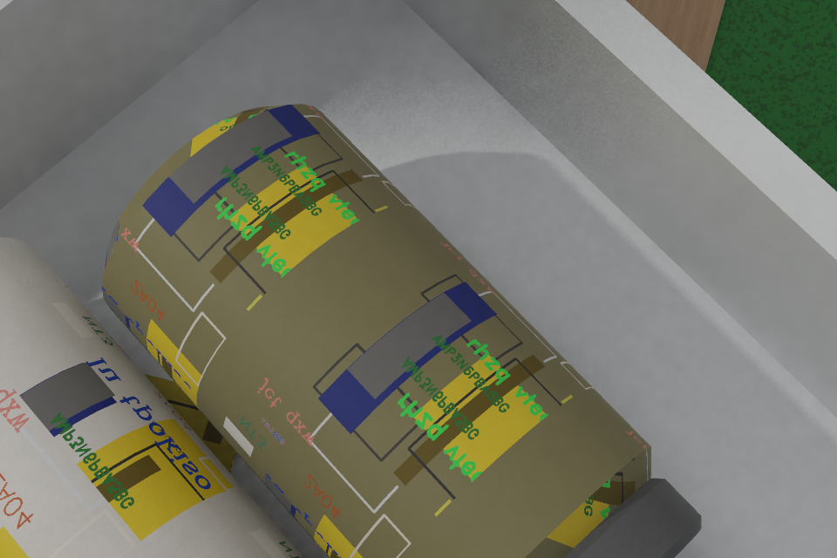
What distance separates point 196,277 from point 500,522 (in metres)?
0.083

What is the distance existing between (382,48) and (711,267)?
0.365 ft

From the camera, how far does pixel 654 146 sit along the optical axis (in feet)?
1.022

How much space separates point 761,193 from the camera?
28.4 centimetres

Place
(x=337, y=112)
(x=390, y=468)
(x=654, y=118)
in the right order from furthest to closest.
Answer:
(x=337, y=112), (x=654, y=118), (x=390, y=468)

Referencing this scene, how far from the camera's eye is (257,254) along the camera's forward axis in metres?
0.286

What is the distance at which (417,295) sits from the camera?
28.5 cm

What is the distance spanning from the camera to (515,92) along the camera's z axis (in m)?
0.360

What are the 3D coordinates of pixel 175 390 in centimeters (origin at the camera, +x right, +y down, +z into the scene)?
(-6.3, 2.9, 34.8)

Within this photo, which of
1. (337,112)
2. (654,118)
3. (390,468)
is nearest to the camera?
(390,468)

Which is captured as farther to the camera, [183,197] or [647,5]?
[647,5]

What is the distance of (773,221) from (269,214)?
0.108m

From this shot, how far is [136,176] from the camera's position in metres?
0.367

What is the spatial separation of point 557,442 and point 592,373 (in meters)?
0.074

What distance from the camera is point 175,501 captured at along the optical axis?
282mm

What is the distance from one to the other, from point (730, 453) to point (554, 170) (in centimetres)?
8.8

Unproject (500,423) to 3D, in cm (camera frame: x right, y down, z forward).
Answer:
(1.7, 2.9, 27.4)

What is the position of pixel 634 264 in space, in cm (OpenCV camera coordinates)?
(5.7, -0.4, 35.4)

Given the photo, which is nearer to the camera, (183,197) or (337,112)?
(183,197)

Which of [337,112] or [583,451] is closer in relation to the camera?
[583,451]

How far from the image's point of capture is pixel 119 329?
35.4 centimetres

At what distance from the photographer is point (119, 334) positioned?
1.161ft

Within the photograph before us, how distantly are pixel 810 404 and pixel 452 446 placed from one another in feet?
0.380
